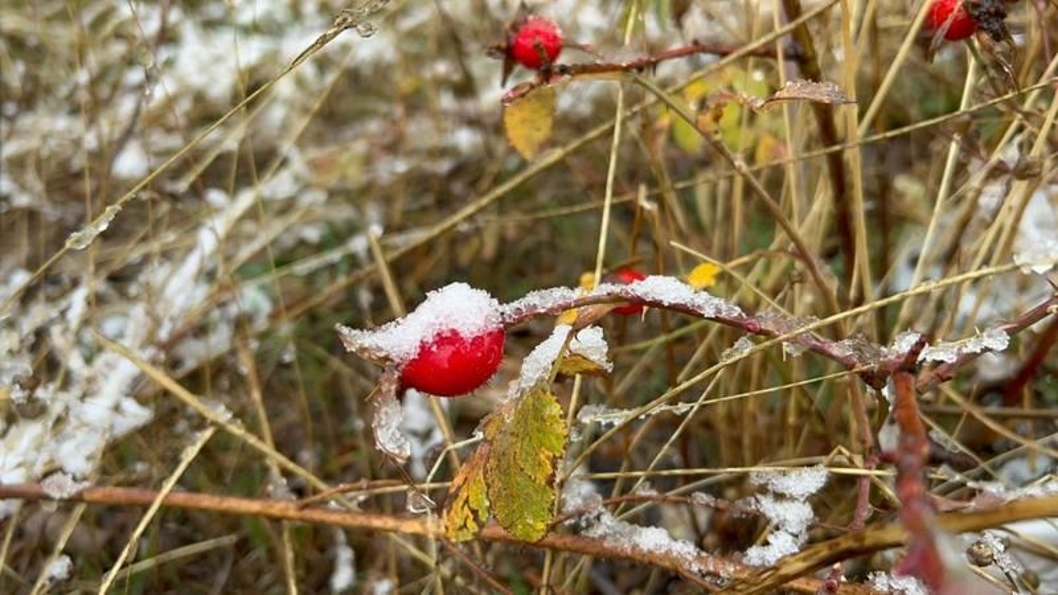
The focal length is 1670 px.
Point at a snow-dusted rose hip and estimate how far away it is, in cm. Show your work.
Position in the image: (439, 341)
Edges: (349, 349), (504, 332)
Apparent size = sqrt((504 - 349)^2 + (349 - 332)^2) = 156 px
True size ≈ 2.1 cm
Depth = focal length * true size / apparent size = 1670 * 2.1 / 156 = 22.5 cm
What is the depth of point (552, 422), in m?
0.23
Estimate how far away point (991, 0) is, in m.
0.27
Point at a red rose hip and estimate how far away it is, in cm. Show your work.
Position in the image: (454, 362)
Edges: (401, 381), (503, 345)
Apparent size = sqrt((503 - 401)^2 + (381 - 345)^2) = 108 px
True size ≈ 1.5 cm
Depth = focal length * true size / apparent size = 1670 * 1.5 / 108 = 23.2 cm
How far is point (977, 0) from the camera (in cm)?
27.4
